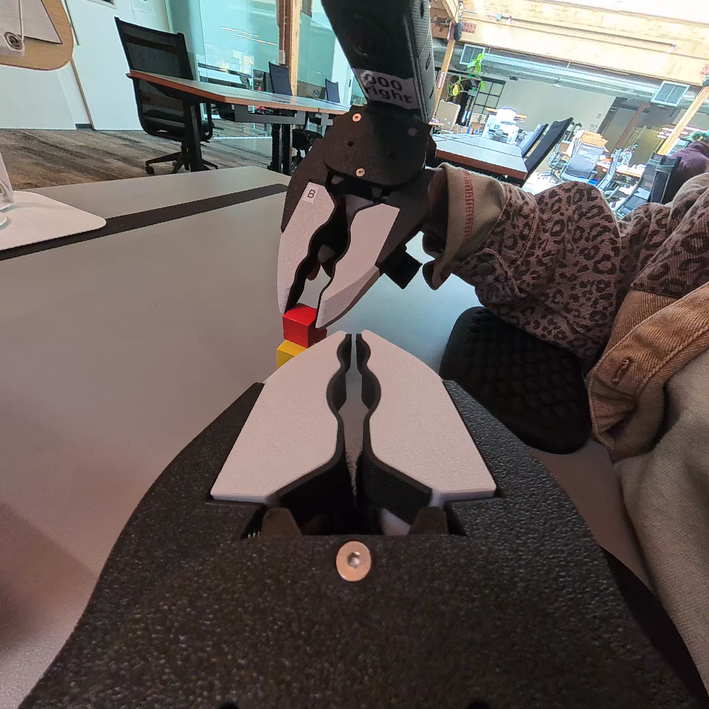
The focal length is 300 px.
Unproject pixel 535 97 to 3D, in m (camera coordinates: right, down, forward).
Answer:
(2.959, -4.193, 4.850)

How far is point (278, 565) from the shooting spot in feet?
0.161

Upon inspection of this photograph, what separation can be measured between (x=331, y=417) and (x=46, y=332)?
276 millimetres

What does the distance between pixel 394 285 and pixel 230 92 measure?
2.559 meters

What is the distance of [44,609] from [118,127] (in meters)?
5.729

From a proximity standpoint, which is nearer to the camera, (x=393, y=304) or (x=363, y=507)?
(x=363, y=507)

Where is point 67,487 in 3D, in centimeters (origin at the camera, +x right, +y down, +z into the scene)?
(-14.8, 6.9, 15.3)

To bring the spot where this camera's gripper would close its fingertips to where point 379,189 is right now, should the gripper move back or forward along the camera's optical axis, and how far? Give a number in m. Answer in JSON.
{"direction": "forward", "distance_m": 0.052}

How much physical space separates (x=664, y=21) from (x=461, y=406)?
7040mm

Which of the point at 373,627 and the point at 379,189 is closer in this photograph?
the point at 373,627

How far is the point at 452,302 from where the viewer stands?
0.392 meters

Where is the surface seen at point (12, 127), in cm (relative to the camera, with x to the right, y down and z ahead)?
(-363.7, -241.1, 316.6)

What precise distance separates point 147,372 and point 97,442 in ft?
0.195

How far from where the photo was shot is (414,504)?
2.64 inches

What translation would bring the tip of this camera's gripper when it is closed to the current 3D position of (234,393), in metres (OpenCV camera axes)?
(-0.088, 0.037, 0.074)

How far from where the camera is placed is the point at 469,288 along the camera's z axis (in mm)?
431

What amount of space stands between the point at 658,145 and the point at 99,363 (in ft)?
21.157

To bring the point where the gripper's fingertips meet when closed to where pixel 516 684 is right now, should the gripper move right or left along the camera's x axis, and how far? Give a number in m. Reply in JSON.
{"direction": "right", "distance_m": 0.021}

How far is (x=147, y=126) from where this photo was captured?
2490 mm

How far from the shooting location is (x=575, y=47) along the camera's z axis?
4366 millimetres

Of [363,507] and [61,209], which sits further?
[61,209]

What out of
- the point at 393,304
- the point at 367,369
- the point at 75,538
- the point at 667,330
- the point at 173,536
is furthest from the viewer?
the point at 393,304

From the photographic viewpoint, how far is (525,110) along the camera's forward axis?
4.938m

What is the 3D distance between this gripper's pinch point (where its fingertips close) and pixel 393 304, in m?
0.227

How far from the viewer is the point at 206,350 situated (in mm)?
245

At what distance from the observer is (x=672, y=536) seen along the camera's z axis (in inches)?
6.46

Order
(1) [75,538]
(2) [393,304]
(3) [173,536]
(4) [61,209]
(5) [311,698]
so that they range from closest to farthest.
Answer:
(5) [311,698], (3) [173,536], (1) [75,538], (2) [393,304], (4) [61,209]
